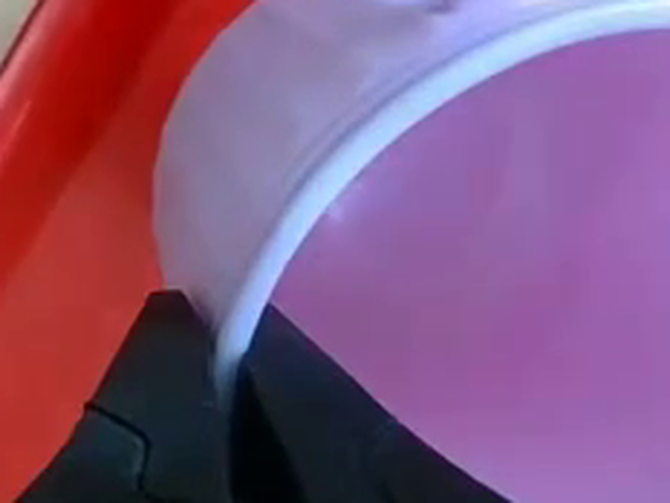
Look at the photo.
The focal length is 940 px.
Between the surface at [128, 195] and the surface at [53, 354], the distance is 39 millimeters.
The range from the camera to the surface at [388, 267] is 151 millimeters.
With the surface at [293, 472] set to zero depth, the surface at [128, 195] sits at 122 millimeters.
